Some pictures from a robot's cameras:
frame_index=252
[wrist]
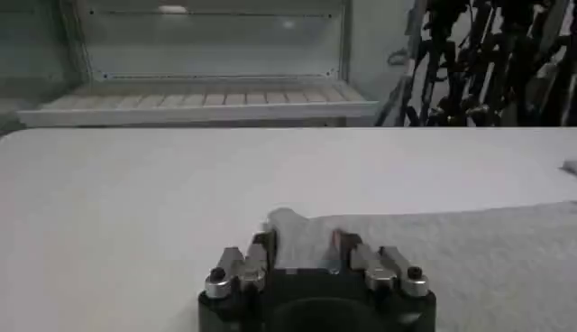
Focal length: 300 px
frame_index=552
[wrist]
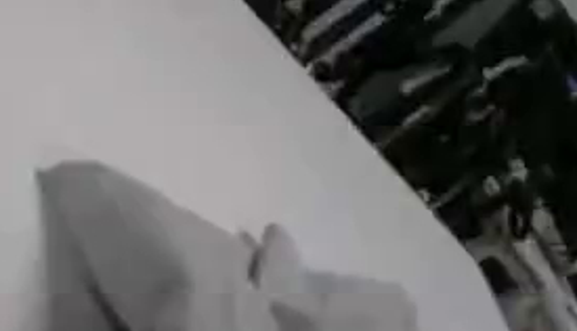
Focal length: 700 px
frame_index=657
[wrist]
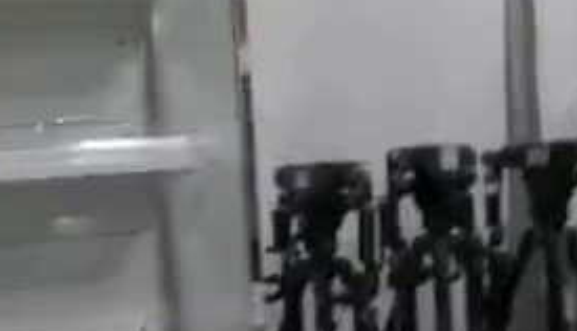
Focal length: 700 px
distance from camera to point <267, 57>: 69 inches
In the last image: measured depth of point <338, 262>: 49 inches
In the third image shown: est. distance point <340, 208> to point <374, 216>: 3 inches
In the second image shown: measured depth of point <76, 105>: 11 inches
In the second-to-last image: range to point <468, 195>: 65 inches
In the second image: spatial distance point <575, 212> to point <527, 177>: 11 inches
